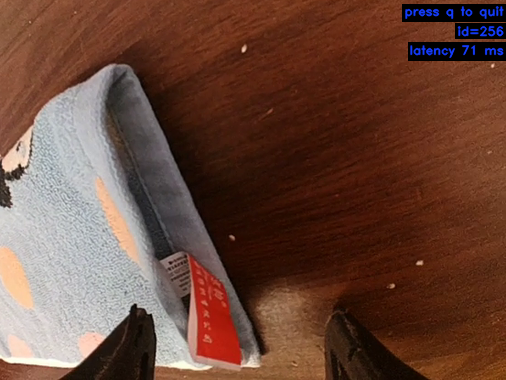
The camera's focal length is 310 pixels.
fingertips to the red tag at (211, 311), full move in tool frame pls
Left 8mm / up 13mm / back 5mm.

